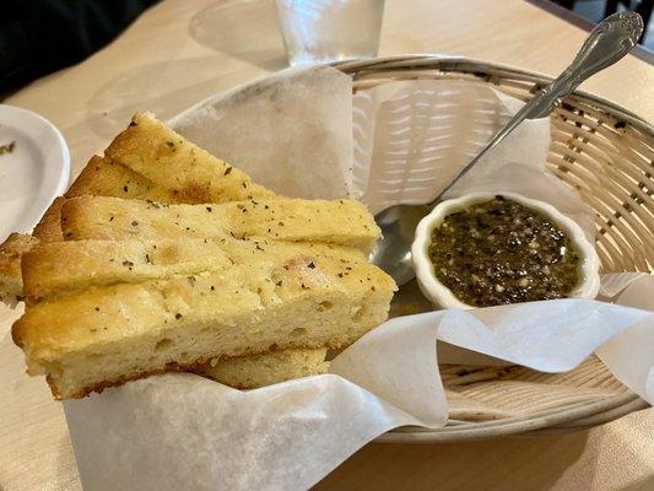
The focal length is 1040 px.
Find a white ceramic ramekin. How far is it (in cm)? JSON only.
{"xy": [475, 198], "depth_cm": 42.4}
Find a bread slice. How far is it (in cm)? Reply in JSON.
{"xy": [200, 322], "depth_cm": 30.6}
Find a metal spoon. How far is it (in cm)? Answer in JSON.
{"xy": [536, 108], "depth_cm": 40.9}
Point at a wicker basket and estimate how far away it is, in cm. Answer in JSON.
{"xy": [620, 247], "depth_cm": 41.8}
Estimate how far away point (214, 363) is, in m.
0.32
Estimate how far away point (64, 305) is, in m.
0.30
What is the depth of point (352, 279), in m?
0.33
